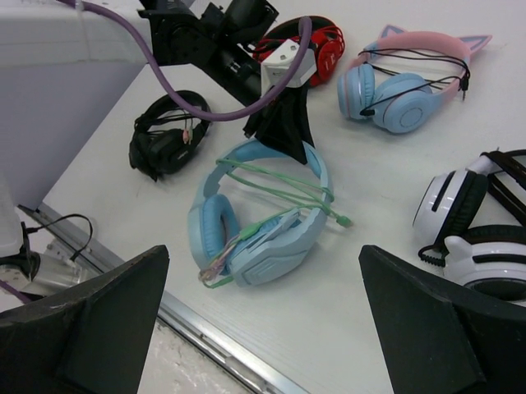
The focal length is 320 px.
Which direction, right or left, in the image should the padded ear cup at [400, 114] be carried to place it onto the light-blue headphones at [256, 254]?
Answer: Left.
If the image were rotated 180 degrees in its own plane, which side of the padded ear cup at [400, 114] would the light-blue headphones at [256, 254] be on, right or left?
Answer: Right.
